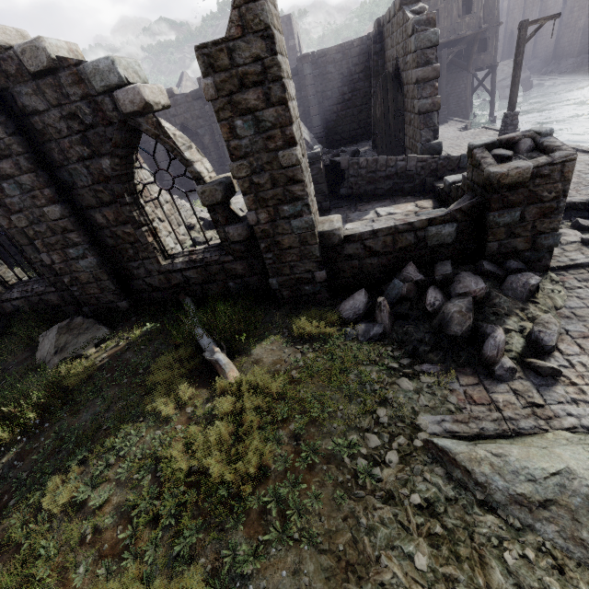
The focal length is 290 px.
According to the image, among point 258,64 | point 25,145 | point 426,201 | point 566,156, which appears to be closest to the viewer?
point 258,64

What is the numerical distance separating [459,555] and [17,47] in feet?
31.9

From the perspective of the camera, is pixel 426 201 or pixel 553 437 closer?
pixel 553 437

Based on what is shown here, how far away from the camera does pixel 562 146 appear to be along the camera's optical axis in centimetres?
525

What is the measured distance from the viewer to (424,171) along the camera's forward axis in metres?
10.2

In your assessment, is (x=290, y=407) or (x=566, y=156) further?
(x=566, y=156)

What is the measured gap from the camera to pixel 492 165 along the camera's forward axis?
18.4ft

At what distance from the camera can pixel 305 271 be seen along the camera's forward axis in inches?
269

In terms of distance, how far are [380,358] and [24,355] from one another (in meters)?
9.00

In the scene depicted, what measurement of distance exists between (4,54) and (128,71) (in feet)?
7.02

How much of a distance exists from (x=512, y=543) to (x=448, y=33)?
32.8m

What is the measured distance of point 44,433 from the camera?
532 centimetres

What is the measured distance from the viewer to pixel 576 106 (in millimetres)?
26859

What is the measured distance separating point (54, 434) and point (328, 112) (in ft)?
78.1

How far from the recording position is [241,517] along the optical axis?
345 centimetres

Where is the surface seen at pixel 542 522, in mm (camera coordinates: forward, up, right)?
(3123, -2415, 2630)

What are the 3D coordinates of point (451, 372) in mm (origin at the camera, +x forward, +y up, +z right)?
(4762, -1257, 2537)

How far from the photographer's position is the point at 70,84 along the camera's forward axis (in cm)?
542

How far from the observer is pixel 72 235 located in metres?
6.83

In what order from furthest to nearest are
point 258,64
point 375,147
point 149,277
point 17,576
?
point 375,147 > point 149,277 > point 258,64 > point 17,576

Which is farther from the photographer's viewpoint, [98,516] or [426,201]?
[426,201]

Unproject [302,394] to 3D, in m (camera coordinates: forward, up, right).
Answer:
(4.79, -1.62, 0.13)

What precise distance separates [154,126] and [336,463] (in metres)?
6.64
